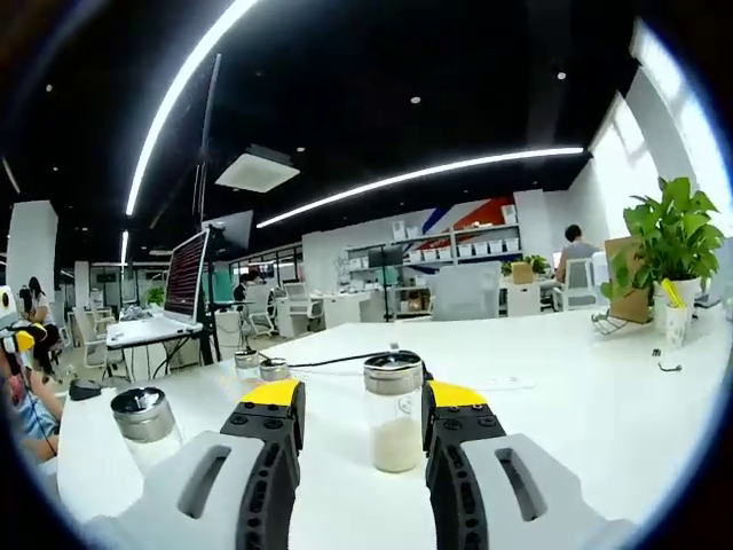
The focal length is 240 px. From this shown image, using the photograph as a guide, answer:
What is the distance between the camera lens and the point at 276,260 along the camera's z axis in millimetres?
5213

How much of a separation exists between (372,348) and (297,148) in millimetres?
2990

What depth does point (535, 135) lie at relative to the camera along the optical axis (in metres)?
2.484

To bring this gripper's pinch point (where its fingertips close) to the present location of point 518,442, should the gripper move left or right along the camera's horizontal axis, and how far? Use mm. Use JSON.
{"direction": "right", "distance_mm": 35}

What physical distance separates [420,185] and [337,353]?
4.389 m

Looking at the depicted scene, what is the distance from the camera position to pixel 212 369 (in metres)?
0.510

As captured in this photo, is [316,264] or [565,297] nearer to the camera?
[565,297]

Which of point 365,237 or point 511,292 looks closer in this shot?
point 511,292

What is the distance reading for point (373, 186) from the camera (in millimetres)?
3795

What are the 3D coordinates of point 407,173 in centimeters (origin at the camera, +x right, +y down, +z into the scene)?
(66.7, -156.3, 350.4)

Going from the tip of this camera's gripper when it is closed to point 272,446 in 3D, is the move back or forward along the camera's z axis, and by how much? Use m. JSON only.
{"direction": "back", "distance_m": 0.075}

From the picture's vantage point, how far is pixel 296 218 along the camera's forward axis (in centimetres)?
505.8

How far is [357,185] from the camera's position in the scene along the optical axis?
13.769 ft

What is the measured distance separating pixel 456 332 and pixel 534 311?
6.736ft

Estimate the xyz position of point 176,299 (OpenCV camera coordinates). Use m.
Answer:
(-0.553, 0.076, 0.554)

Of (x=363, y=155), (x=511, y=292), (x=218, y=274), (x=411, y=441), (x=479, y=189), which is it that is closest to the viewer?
(x=411, y=441)

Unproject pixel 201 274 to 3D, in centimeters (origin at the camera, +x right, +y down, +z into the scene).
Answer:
(-39.9, 0.2, 49.3)

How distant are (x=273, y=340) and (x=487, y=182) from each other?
4.890 metres

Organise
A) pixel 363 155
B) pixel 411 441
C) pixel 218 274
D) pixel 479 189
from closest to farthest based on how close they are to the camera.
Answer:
pixel 411 441 → pixel 218 274 → pixel 363 155 → pixel 479 189

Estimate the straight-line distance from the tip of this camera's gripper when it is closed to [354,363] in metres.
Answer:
0.473

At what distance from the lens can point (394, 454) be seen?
0.597ft

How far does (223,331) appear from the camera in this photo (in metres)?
1.780

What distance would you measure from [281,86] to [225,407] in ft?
8.177

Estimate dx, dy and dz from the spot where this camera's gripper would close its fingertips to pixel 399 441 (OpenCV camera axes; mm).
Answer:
(21, 100, 55)

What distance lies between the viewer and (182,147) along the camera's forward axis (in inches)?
17.44

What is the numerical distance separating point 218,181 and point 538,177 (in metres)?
5.680

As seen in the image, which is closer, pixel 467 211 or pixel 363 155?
pixel 363 155
